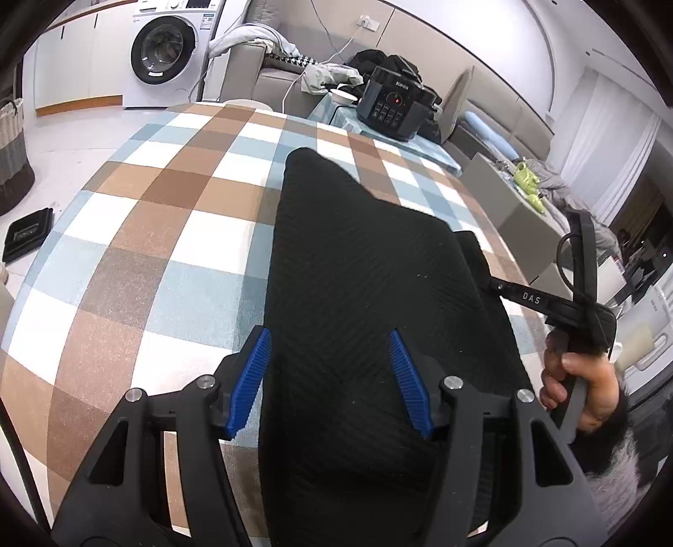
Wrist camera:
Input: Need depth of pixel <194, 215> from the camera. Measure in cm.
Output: About 24.5 centimeters
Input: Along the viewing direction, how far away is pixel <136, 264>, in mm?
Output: About 187 millimeters
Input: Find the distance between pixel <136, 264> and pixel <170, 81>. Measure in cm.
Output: About 205.3 centimeters
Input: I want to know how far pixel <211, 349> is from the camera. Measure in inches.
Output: About 6.8 inches
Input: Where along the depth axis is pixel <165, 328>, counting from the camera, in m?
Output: About 0.167 meters
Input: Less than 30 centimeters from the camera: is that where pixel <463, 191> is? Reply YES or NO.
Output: NO
